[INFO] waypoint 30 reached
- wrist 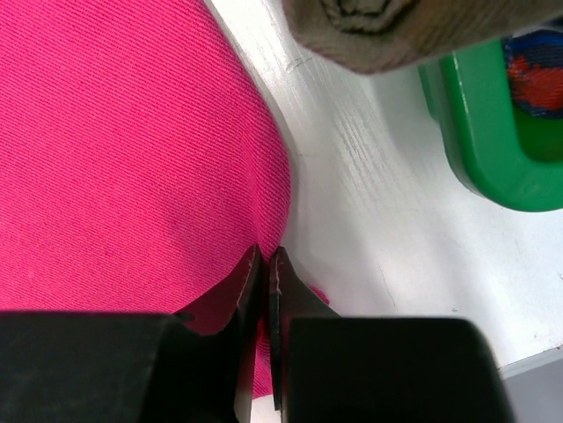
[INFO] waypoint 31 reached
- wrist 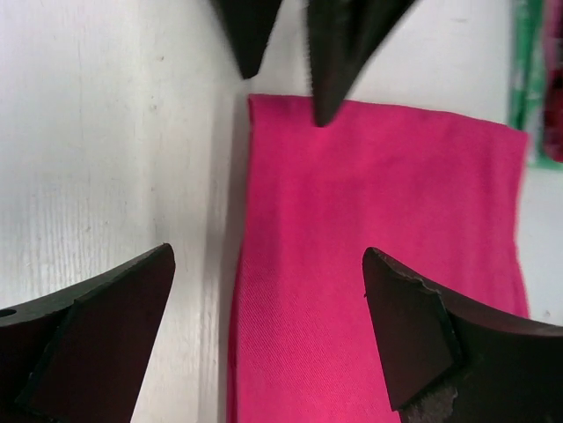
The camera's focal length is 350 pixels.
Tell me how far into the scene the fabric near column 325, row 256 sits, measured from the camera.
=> Depth: 24.8 centimeters.
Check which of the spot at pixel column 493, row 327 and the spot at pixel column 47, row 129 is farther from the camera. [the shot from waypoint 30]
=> Probably the spot at pixel column 493, row 327.
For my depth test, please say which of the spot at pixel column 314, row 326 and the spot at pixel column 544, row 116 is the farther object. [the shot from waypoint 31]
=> The spot at pixel column 544, row 116 is more distant.
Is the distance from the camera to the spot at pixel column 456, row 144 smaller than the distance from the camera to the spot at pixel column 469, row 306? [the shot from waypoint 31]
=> no
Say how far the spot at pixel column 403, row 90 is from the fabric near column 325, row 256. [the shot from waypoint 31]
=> ~16.4 centimeters
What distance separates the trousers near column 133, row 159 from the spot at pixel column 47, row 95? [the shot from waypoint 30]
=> Just about 3.8 centimeters.
